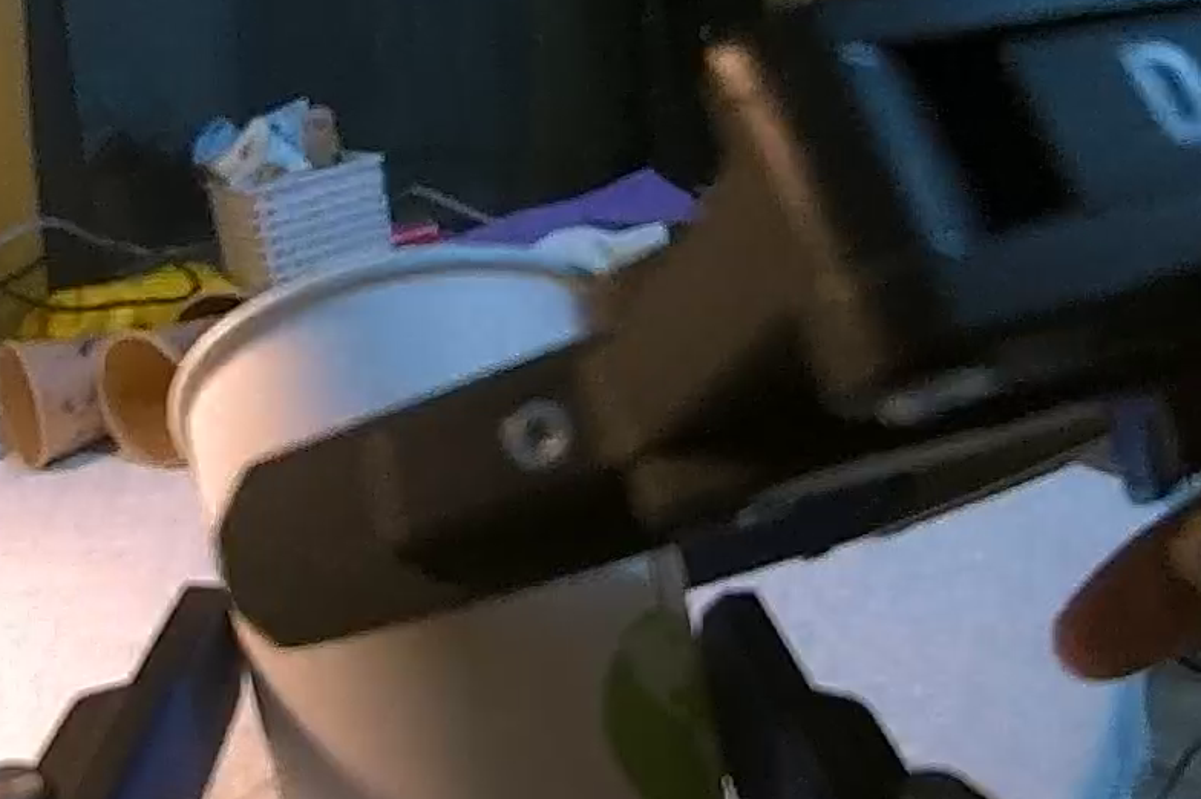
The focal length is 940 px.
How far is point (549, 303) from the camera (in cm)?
11.2
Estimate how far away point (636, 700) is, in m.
0.093
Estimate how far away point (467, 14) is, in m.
1.073
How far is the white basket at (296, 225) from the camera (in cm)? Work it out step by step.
Actual size ≈ 11.8 cm
Edge pixels: (217, 239), (387, 206)
Size in pixels = √((387 - 217)² + (239 - 206)²) = 173 px
Depth = focal length · actual size / size in pixels = 940 · 11.8 / 173 = 64.1 cm
